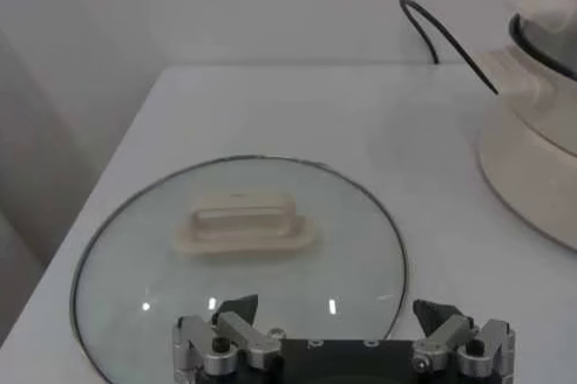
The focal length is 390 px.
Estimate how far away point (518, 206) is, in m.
0.390
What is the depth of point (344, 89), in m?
0.594
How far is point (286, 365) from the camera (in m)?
0.148
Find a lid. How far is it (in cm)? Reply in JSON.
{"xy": [328, 286], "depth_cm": 32.7}
